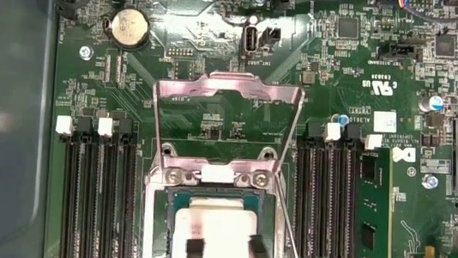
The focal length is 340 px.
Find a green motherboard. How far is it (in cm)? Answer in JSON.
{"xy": [376, 200], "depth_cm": 16.5}
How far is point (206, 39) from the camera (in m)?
0.19
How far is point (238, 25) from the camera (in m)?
0.19
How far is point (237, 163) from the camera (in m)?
0.18
